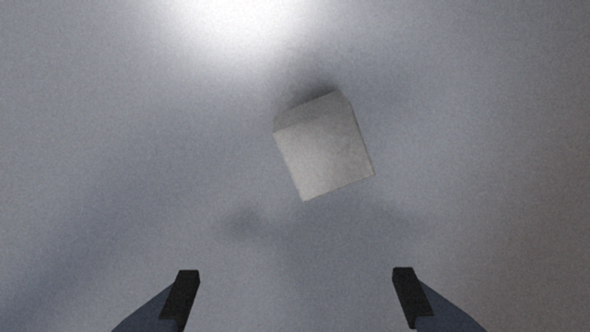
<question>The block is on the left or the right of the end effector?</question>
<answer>My answer: right.</answer>
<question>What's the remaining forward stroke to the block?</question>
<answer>The block is 3.2 inches ahead.</answer>
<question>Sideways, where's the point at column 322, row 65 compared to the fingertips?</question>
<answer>Roughly 0.7 inches to the right.</answer>
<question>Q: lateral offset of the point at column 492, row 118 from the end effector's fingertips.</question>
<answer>Something like 5.4 inches to the right.</answer>
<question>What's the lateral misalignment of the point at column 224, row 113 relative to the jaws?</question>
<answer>Roughly 1.9 inches to the left.</answer>
